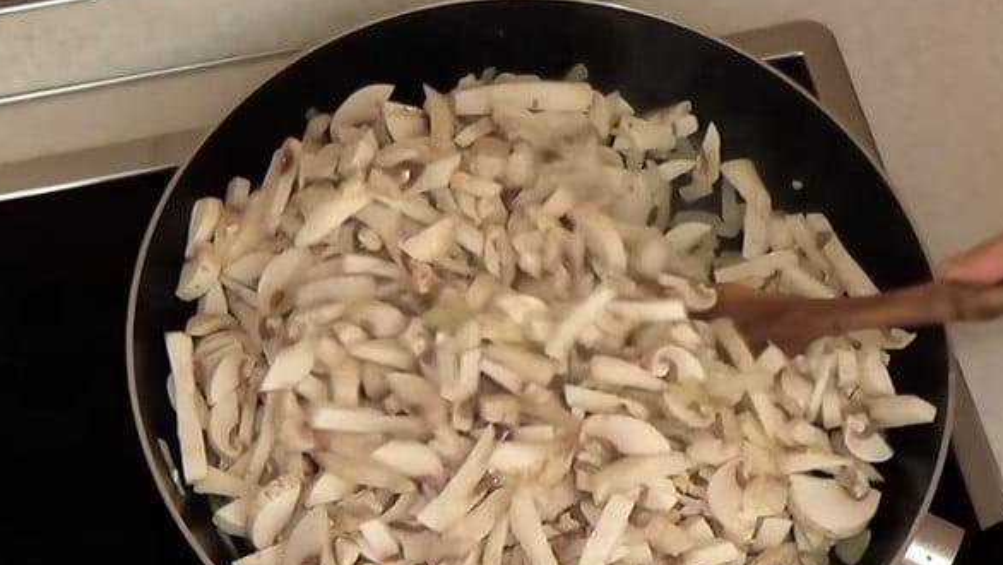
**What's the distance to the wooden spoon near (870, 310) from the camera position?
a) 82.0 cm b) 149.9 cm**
a)

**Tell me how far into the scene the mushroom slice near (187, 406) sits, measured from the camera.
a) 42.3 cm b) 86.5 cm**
b)

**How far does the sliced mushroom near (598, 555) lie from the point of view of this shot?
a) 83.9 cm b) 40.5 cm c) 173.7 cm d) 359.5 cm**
a)

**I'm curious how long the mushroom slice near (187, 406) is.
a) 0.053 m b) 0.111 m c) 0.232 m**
a)

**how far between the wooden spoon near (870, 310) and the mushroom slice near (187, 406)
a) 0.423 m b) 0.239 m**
b)

